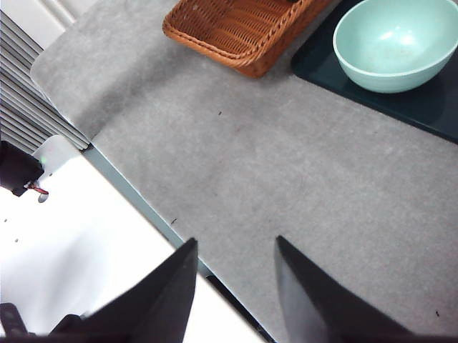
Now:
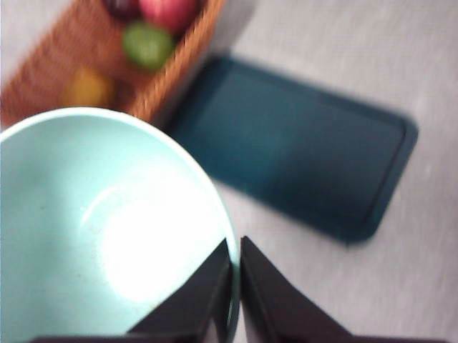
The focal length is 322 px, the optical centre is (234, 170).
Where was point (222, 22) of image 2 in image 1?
out of view
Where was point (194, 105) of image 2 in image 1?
[330, 32]
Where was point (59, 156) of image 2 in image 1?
out of view
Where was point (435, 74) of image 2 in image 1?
out of view
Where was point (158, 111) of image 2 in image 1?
[297, 34]
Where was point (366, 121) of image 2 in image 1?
out of view
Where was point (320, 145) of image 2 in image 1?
out of view
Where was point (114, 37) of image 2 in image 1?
out of view
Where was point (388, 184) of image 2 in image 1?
out of view
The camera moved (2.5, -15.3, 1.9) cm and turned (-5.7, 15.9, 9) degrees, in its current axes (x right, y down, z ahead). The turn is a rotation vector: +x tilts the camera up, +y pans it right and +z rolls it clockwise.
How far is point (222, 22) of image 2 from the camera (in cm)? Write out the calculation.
In image 1: out of view, so can't triangulate
Depth by eye ≈ 44.5 cm
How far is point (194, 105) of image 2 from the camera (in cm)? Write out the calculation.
In image 1: (330, 32)
Lens distortion: small
With the camera's turn undone = (330, 32) rotated by (5.7, -15.9, -9) degrees = (215, -9)
Disparity in y = -9 - 105 = -114 px
Pixels from centre = -9 - 170 = -179 px
Depth = (focal length · move down - pixels from centre · move ahead) / disparity = (322 · (-15.3) - (-179) · 1.9) / (-114) = (-4926.6 - (-340.1)) / (-114) = -4586.5 / (-114) = 40.2 cm
